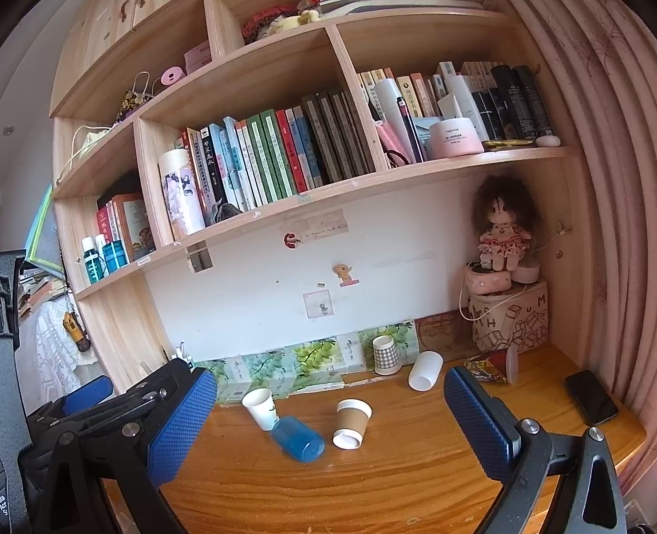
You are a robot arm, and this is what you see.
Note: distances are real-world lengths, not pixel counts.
Now find how far point 312,490 is from point 289,112. Reply in plain English.
=> The estimated distance from point 312,490 to point 289,112 is 70.4 cm.
What's the depth to point 532,214? Reply in plain English.
=> From the lens, point 532,214 is about 48.6 cm away.
Tell which is farther away: point 512,144 or point 553,251. Reply in plain English.
=> Between point 512,144 and point 553,251, the one lying at greater depth is point 553,251.
